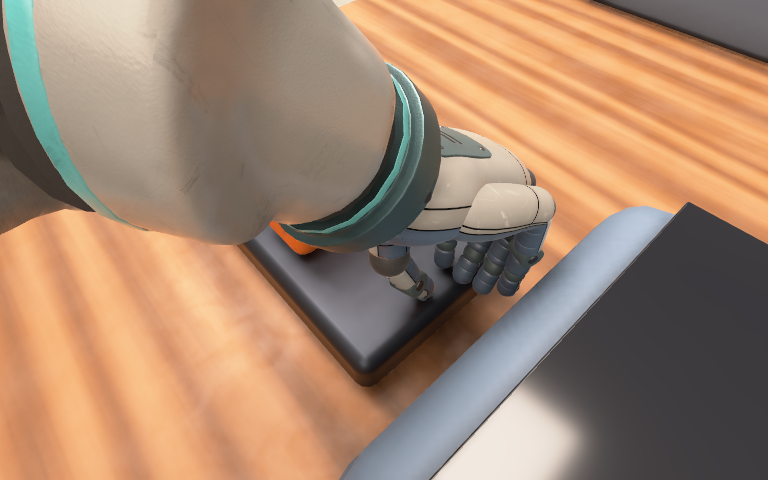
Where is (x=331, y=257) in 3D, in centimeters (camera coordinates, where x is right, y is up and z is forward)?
(-3.7, -1.2, 31.1)

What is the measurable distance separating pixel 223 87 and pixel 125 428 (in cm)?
28.0

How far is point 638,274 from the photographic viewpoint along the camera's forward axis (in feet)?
0.642

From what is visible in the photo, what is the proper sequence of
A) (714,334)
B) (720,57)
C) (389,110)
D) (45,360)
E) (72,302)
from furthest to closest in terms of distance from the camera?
(720,57), (72,302), (45,360), (714,334), (389,110)

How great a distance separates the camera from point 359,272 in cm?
30.3

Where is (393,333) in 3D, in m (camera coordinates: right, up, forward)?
(0.006, -0.059, 0.274)

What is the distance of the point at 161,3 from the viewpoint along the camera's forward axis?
0.052 m

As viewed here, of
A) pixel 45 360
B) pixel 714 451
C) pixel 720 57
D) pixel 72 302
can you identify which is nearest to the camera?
pixel 714 451

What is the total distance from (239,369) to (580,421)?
216 mm

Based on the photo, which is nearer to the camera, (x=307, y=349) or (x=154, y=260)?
(x=307, y=349)

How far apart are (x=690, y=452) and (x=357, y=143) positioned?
0.513 ft

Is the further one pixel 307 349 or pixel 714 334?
pixel 307 349

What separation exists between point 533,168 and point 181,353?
332 mm

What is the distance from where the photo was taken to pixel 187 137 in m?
0.063

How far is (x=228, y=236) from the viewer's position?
0.085 metres

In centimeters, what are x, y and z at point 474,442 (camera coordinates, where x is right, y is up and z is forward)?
(3.2, -7.3, 15.6)

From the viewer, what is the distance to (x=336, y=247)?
139mm

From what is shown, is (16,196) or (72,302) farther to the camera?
(72,302)

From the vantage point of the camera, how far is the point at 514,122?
0.450m

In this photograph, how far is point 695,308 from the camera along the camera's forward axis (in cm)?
18.5

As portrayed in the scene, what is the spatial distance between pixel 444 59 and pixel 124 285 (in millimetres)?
420

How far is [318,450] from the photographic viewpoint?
26.0cm

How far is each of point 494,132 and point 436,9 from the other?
10.81 inches
